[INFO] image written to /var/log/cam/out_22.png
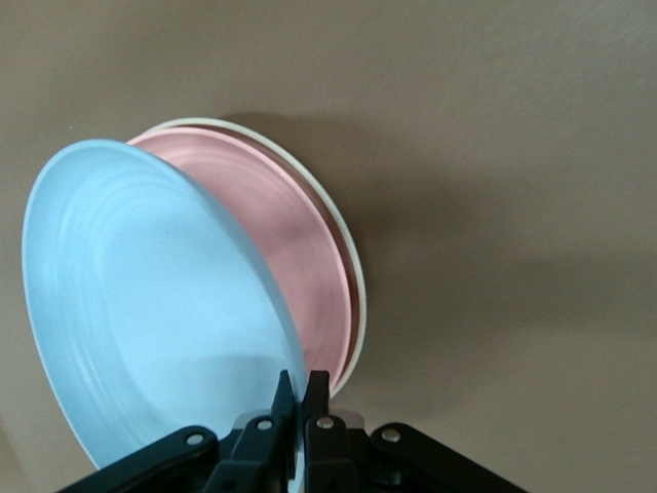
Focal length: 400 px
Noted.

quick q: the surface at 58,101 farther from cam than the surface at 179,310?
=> Yes.
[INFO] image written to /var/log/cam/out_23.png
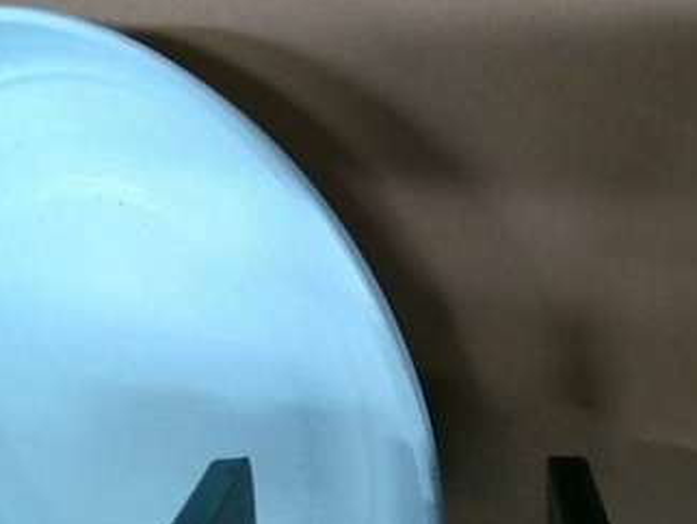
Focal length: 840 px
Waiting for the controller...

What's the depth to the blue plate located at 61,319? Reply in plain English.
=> It's roughly 8.6 inches from the lens.
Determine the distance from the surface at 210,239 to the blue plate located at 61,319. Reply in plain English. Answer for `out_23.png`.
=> It's about 2.1 inches.
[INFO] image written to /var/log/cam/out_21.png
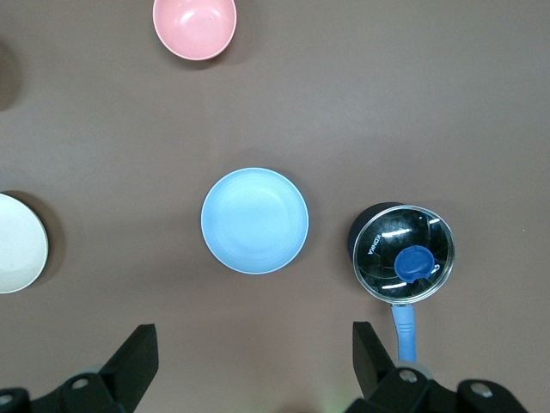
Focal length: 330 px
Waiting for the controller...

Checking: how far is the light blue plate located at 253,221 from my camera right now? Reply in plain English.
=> I'd estimate 25.2 inches.
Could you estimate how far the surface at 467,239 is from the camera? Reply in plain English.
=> 25.0 inches, roughly.
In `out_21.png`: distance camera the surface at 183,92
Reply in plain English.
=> The surface at 183,92 sits about 23.8 inches away.
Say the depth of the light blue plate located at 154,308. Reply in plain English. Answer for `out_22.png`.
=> I'd estimate 8.5 inches.
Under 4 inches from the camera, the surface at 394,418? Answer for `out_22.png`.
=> No.
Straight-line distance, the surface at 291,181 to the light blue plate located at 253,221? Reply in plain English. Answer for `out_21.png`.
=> About 4.1 inches.
